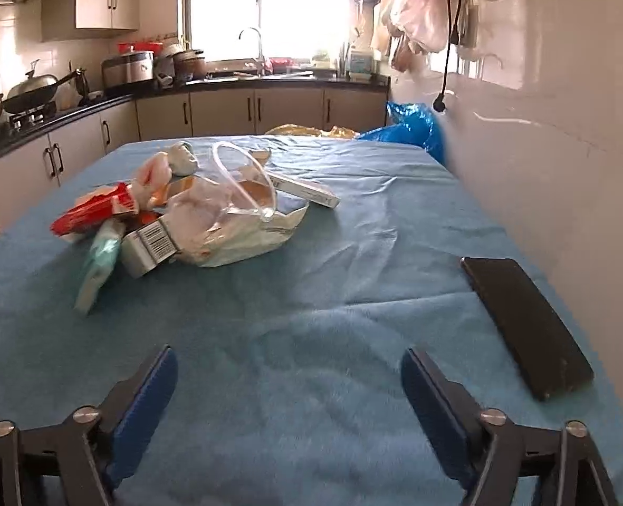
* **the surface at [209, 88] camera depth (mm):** 1542
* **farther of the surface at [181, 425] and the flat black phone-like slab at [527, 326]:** flat black phone-like slab at [527, 326]
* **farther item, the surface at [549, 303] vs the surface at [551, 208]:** surface at [551, 208]
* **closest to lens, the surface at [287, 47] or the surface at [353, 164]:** surface at [353, 164]
